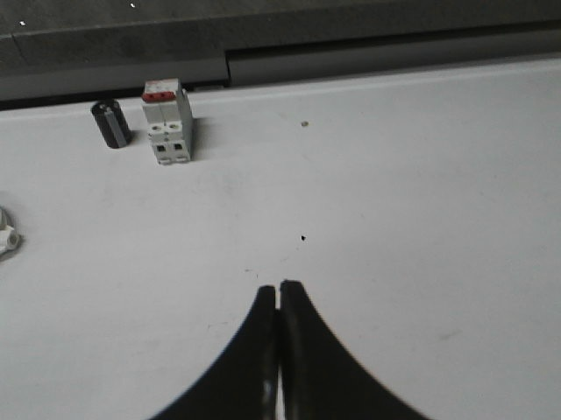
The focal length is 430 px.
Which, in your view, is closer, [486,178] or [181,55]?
[486,178]

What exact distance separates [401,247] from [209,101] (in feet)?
1.007

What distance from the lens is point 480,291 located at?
1.111 ft

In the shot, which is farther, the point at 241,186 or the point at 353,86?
the point at 353,86

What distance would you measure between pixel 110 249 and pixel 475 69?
0.486 m

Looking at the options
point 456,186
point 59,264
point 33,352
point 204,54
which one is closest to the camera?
point 33,352

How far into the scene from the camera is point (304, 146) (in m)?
0.476

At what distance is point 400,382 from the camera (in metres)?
0.294

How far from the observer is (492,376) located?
0.293 meters

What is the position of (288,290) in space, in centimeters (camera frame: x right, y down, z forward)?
(0.3, 2.2, 10.6)

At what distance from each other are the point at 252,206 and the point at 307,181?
0.205 feet

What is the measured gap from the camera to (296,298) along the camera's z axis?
0.338 feet

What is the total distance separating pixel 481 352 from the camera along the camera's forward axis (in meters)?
0.306

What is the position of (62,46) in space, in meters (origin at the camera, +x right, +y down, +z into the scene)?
(-0.243, -0.174, 0.493)

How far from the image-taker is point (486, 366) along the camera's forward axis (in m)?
0.299

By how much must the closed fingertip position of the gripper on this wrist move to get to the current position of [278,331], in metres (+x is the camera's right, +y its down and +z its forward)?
(-0.003, -0.004, -0.025)

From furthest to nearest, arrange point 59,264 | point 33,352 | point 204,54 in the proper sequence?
point 204,54
point 59,264
point 33,352

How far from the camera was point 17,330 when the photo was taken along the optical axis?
34.1 centimetres

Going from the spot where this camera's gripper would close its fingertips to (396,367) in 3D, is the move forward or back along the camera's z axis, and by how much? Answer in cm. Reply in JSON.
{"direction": "forward", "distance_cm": 18.5}

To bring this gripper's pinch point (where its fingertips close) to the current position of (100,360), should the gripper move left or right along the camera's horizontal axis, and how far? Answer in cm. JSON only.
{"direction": "left", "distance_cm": 13.3}

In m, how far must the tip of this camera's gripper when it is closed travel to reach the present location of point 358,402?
0.053

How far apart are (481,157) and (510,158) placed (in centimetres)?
2.8

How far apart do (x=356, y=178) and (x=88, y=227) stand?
26.5 cm

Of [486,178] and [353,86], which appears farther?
[353,86]

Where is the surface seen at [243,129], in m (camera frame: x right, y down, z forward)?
(-0.040, -0.083, 0.502)

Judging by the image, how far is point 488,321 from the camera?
0.321m

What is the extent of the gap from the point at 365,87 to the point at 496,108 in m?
0.152
